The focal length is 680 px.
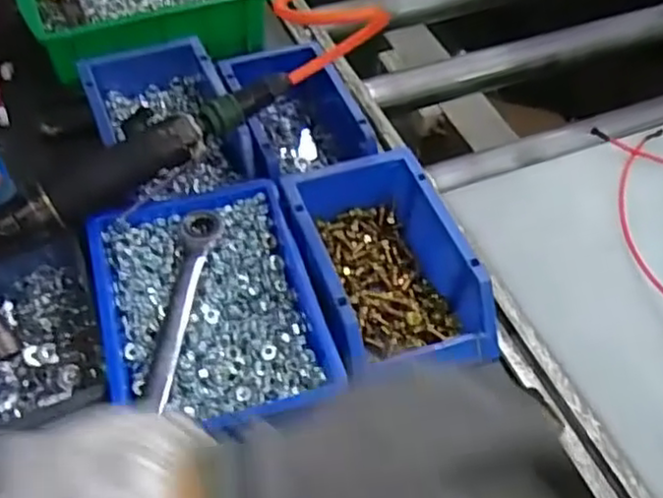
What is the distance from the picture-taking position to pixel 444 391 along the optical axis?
0.897ft

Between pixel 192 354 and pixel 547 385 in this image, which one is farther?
pixel 547 385

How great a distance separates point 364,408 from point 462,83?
586mm

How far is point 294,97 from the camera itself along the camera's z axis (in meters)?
0.662

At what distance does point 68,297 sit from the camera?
1.710 ft

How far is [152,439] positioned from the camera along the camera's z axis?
0.853ft

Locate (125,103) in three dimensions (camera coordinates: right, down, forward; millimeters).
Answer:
(-188, -133, 618)

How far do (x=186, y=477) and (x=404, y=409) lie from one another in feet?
0.287

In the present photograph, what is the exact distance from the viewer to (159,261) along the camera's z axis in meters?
0.511

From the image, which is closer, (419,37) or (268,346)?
(268,346)

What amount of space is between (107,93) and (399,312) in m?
0.328

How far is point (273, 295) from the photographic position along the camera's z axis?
0.503 meters

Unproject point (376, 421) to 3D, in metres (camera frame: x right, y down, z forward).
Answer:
(0.017, 0.067, 0.262)

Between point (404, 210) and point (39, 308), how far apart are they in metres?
0.297

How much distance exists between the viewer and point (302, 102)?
0.659 metres

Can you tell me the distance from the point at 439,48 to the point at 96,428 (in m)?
1.018

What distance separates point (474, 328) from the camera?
0.493m

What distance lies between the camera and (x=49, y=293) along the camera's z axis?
517mm

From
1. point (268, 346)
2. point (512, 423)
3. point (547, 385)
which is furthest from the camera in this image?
point (547, 385)

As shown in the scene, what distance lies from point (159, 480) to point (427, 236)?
335 mm

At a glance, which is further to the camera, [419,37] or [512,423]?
[419,37]

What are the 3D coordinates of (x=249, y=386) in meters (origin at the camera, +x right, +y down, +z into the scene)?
(-0.056, 0.093, 0.460)

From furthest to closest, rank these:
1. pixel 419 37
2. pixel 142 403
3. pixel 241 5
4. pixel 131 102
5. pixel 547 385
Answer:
pixel 419 37 > pixel 241 5 > pixel 131 102 > pixel 547 385 > pixel 142 403
